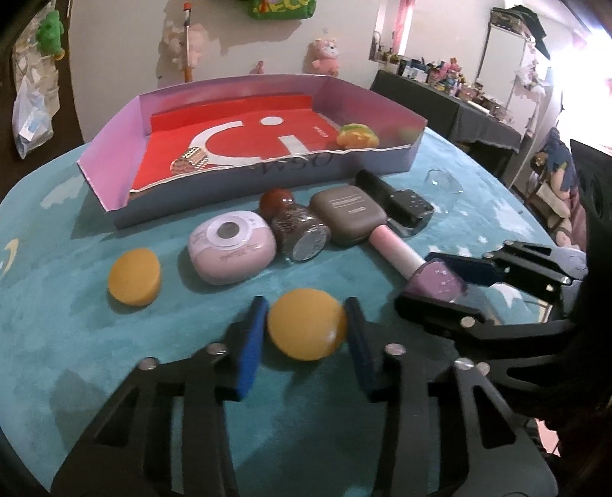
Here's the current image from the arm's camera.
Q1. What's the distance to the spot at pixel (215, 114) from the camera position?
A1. From where the picture was taken, the spot at pixel (215, 114) is about 0.290 m away.

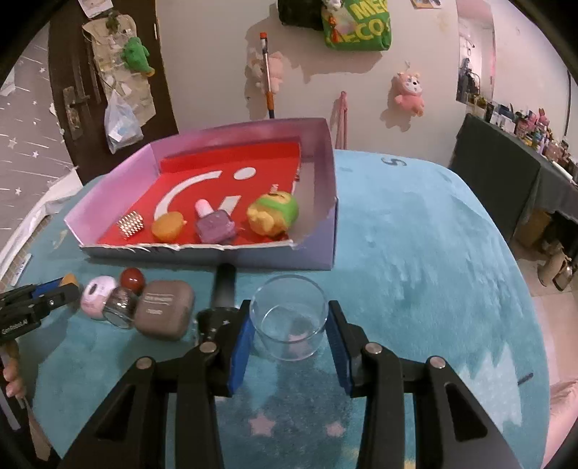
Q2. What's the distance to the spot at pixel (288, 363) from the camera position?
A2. From where the picture was taken, the spot at pixel (288, 363) is about 0.127 m away.

